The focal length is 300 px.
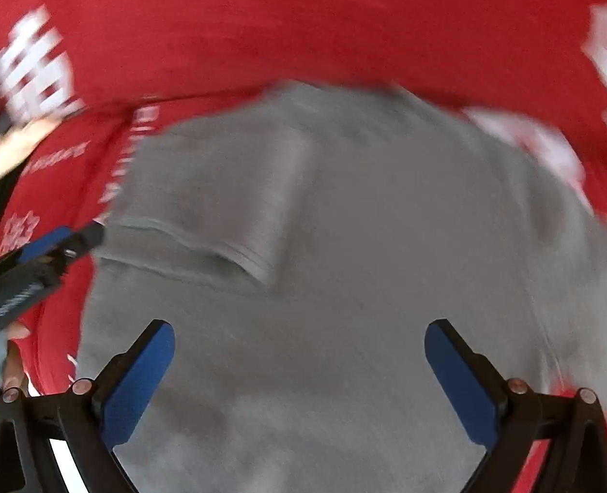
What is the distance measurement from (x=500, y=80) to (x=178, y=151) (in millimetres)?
316

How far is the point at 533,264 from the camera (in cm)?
16.8

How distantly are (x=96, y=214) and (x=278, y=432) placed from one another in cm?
31.0

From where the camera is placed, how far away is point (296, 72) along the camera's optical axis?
0.847 ft

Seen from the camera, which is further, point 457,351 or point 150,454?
point 150,454

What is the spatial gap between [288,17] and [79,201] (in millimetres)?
366

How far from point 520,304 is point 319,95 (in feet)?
0.820

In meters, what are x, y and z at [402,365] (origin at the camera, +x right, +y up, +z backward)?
(0.064, -0.076, -0.173)

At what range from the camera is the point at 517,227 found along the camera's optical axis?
0.591 feet

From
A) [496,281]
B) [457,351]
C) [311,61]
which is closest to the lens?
[457,351]

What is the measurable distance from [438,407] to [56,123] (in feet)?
2.454

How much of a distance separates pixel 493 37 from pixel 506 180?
11.9 centimetres

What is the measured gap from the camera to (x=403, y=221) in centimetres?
20.6

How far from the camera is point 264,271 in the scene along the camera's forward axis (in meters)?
0.216

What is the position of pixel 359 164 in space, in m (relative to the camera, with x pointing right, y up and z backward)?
(0.045, 0.065, -0.231)

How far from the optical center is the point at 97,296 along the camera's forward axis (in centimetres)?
24.3

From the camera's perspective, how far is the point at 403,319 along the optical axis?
18.3 centimetres

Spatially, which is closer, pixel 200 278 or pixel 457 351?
pixel 457 351

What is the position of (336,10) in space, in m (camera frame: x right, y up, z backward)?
(0.028, 0.187, -0.182)

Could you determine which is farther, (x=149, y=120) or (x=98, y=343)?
(x=149, y=120)

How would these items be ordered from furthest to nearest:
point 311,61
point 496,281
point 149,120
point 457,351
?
point 149,120 → point 311,61 → point 496,281 → point 457,351

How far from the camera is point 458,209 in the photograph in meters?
0.198

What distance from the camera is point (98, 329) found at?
0.756 feet
